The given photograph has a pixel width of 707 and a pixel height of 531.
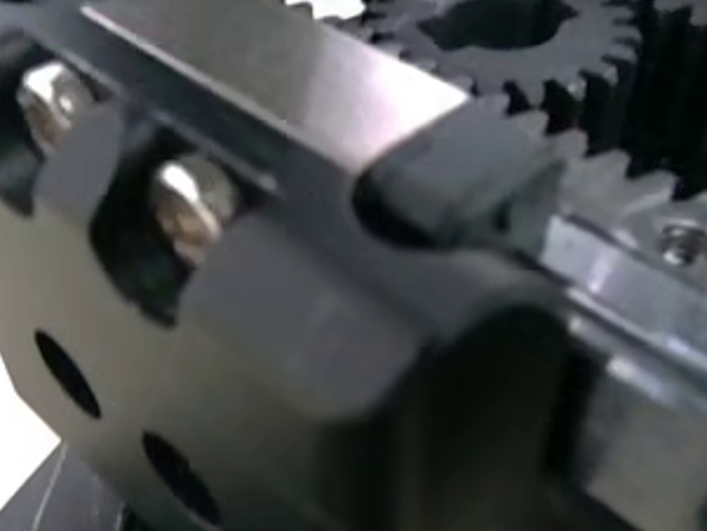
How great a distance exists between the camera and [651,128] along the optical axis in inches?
2.57

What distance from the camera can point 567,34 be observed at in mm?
58

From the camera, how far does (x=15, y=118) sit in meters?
0.054

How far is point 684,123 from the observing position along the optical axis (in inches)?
2.51

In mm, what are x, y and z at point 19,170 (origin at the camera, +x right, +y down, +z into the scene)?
(-20, -6, 56)

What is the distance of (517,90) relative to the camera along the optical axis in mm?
55

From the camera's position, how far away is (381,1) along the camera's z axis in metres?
0.061

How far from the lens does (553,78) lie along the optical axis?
0.055 metres

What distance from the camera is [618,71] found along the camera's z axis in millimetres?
57

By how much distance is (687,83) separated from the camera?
6.2cm
